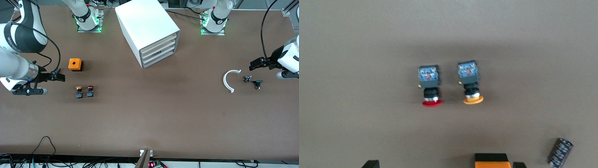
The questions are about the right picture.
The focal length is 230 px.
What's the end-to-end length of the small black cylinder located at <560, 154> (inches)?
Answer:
2.7 in.
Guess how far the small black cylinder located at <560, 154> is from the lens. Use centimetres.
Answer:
47.5 cm.
